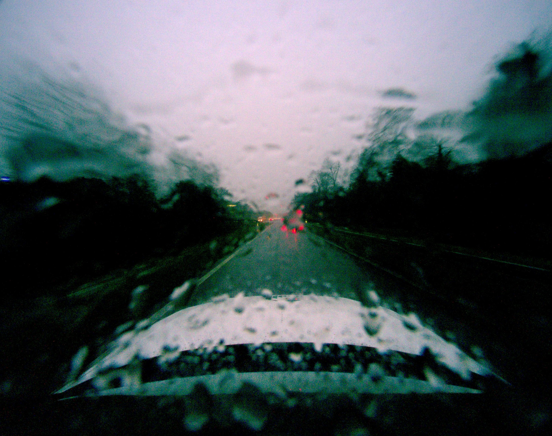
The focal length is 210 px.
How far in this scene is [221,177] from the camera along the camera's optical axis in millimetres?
20473

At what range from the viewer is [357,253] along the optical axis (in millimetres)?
8464

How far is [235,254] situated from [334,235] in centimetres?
885

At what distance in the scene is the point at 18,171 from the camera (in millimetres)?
7095

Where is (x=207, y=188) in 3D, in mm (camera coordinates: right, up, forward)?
(-6525, 2489, 18506)

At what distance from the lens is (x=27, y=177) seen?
24.3 ft

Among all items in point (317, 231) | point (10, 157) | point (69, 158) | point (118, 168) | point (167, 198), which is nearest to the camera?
point (10, 157)

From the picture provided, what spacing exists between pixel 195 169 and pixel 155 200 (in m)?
6.71

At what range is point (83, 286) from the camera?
17.1 ft

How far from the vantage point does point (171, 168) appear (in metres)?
15.5

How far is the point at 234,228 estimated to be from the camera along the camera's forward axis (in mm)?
30398

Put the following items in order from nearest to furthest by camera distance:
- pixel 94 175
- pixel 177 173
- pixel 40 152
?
pixel 40 152 < pixel 94 175 < pixel 177 173

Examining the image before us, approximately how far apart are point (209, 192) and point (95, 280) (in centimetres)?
1579

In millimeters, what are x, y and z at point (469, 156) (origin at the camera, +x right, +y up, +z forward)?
(12138, 3801, 13244)

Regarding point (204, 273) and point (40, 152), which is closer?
point (204, 273)

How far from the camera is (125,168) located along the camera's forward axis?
1101 centimetres

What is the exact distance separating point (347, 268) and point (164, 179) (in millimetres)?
13311

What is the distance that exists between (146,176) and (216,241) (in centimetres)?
576

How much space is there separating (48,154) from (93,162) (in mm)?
1551

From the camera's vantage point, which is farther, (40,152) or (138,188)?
(138,188)

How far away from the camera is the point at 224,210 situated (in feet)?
80.2

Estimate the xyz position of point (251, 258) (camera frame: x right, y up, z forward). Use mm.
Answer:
(-1067, -1574, 7853)

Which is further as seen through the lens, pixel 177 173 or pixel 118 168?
pixel 177 173
